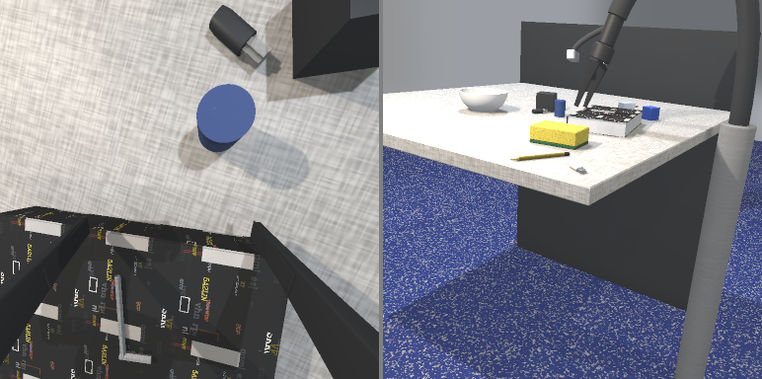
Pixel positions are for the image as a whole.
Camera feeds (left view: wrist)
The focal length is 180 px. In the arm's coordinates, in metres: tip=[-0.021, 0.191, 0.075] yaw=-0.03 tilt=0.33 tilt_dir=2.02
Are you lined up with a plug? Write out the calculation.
Plug: pixel (239, 35)
Going straight down, the gripper lands at: (177, 214)
Gap right in the image ≈ 0.039 m
Gap up in the image ≈ 0.123 m
Image right, in the arm's axes = (cos(yaw), sin(yaw)) = (cos(-0.03), sin(-0.03)) = (1.000, -0.030)
Image up, in the arm's axes = (-sin(yaw), cos(yaw)) = (0.030, 1.000)
Move = gap right × image right + gap up × image up = 0.039 × (1.000, -0.030) + 0.123 × (0.030, 1.000) = (0.043, 0.122) m
New position = tip + move = (-0.021, 0.191) + (0.043, 0.122) = (0.022, 0.313) m
Distance to move = √(0.043² + 0.122²) = 0.129 m
Lined up (within 0.02 m)? 0.129 ≥ 0.02, so no
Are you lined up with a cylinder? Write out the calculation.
Cylinder: pixel (224, 116)
Going straight down, the gripper lands at: (177, 214)
Gap right in the image ≈ 0.029 m
Gap up in the image ≈ 0.063 m
Image right, in the arm's axes = (cos(yaw), sin(yaw)) = (cos(-0.03), sin(-0.03)) = (1.000, -0.030)
Image up, in the arm's axes = (-sin(yaw), cos(yaw)) = (0.030, 1.000)
Move = gap right × image right + gap up × image up = 0.029 × (1.000, -0.030) + 0.063 × (0.030, 1.000) = (0.031, 0.062) m
New position = tip + move = (-0.021, 0.191) + (0.031, 0.062) = (0.010, 0.253) m
Distance to move = √(0.031² + 0.062²) = 0.069 m
Lined up (within 0.02 m)? 0.069 ≥ 0.02, so no
